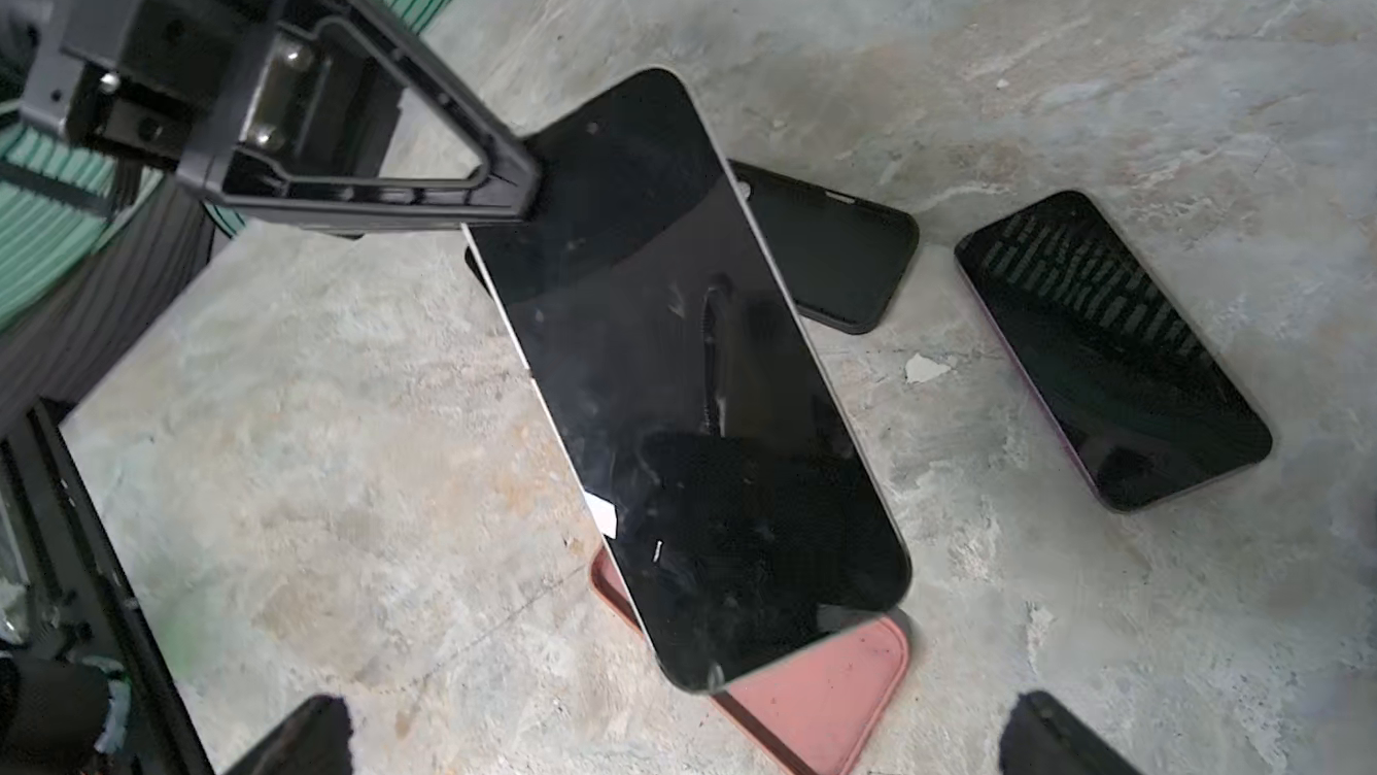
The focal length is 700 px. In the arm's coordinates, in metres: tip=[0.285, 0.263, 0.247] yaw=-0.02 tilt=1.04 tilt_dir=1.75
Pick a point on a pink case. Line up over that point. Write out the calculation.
Pink case: at (811, 708)
Where the gripper would land: (850, 764)
Offset right in the picture: about -0.014 m
Offset up in the picture: about 0.020 m
Picture right, in the arm's axes = (cos(yaw), sin(yaw)) = (cos(-0.02), sin(-0.02)) = (1.000, -0.020)
Picture up, in the arm's axes = (-sin(yaw), cos(yaw)) = (0.020, 1.000)
Move = offset right * picture right + offset up * picture up = -0.014 * (1.000, -0.020) + 0.020 * (0.020, 1.000) = (-0.014, 0.020) m
Goal = tip + move = (0.285, 0.263) + (-0.014, 0.020) = (0.271, 0.283) m
Distance to move = sqrt((-0.014)^2 + 0.020^2) = 0.024 m
Lined up before moving (within 0.02 m)? 0.024 >= 0.02, so no
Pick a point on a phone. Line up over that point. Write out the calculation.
Phone: at (1140, 399)
Where the gripper would land: (850, 764)
Offset right in the picture: about 0.145 m
Offset up in the picture: about 0.128 m
Picture right, in the arm's axes = (cos(yaw), sin(yaw)) = (cos(-0.02), sin(-0.02)) = (1.000, -0.020)
Picture up, in the arm's axes = (-sin(yaw), cos(yaw)) = (0.020, 1.000)
Move = offset right * picture right + offset up * picture up = 0.145 * (1.000, -0.020) + 0.128 * (0.020, 1.000) = (0.148, 0.125) m
Goal = tip + move = (0.285, 0.263) + (0.148, 0.125) = (0.433, 0.388) m
Distance to move = sqrt(0.148^2 + 0.125^2) = 0.194 m
Lined up before moving (within 0.02 m)? 0.194 >= 0.02, so no
